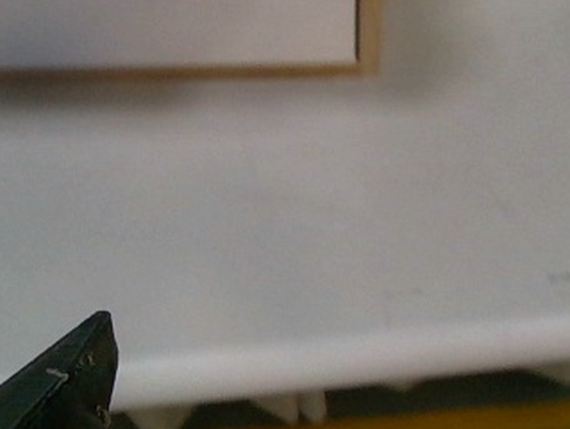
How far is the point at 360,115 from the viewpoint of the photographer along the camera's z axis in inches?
14.25

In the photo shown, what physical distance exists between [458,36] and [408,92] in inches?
2.87

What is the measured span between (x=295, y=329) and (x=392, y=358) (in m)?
0.036

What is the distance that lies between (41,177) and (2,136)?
0.146 feet

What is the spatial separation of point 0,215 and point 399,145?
0.605 ft

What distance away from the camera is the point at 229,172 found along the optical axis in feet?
1.097

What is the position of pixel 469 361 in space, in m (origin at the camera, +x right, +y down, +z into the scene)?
(0.067, 0.054, 0.258)

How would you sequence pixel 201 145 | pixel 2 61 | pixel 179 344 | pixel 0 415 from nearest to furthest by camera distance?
pixel 0 415 < pixel 179 344 < pixel 201 145 < pixel 2 61

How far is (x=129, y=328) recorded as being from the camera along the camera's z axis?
0.270m

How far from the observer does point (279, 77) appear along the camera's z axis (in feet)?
1.281

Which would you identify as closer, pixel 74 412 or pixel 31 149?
pixel 74 412

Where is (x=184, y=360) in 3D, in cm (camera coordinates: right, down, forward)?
(-3.5, 5.1, 25.7)

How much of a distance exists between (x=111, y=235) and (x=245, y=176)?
6.5 cm

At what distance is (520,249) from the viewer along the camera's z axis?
286mm

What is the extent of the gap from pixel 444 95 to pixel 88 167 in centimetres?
18.4

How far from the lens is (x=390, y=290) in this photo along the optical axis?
0.274 meters

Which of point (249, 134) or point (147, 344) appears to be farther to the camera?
point (249, 134)

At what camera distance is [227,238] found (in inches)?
11.89

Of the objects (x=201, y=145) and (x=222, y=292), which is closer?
(x=222, y=292)

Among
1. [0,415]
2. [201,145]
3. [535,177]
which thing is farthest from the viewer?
[201,145]

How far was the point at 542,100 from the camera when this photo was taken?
1.197ft

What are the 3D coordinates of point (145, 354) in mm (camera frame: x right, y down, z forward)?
(-49, 50, 260)

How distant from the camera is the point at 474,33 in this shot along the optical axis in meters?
0.423
